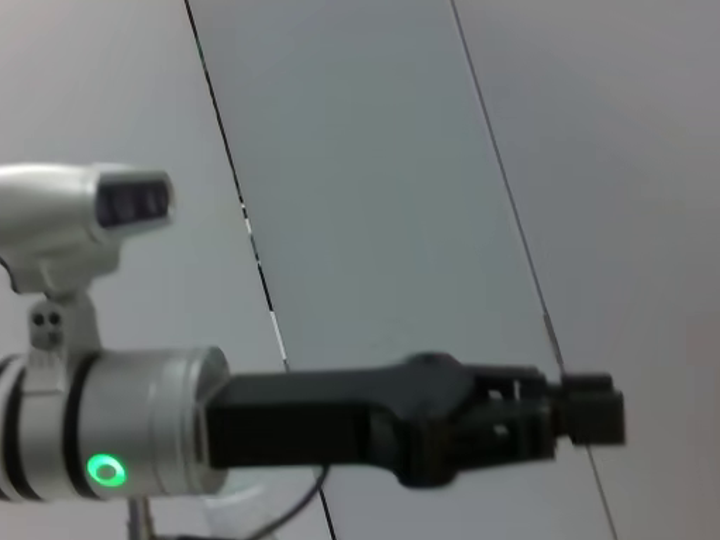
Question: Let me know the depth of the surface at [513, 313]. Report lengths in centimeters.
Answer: Depth: 71.5 cm.

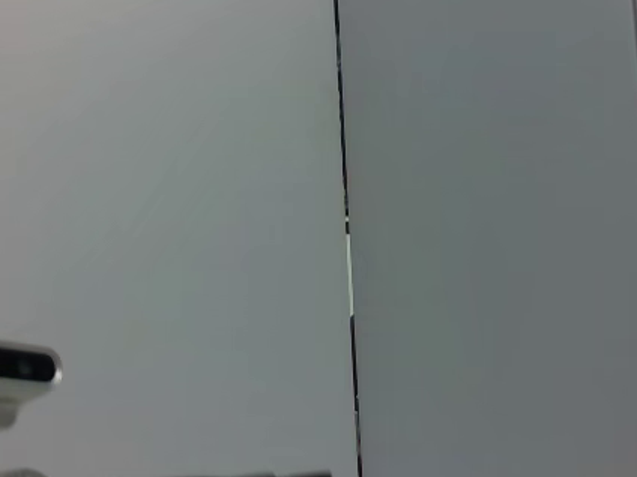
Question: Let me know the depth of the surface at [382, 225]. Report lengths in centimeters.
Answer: Depth: 92.6 cm.

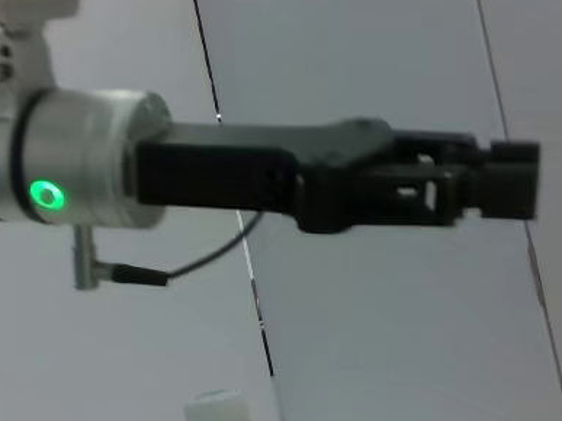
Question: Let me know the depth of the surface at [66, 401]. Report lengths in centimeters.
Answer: Depth: 90.4 cm.

